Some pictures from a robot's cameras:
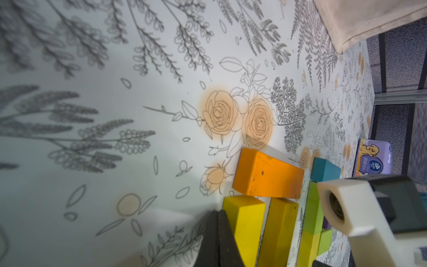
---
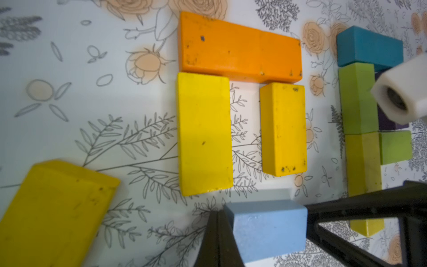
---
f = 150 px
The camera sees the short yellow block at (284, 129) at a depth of 10.2 cm.
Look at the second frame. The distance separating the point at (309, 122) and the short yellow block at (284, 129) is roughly 4.6 cm.
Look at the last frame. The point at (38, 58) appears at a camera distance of 6.8 cm.
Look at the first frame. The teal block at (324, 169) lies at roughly 19.5 cm from the camera.
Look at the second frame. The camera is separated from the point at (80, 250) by 6.2 cm.
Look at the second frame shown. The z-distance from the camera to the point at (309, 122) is 13.1 cm.
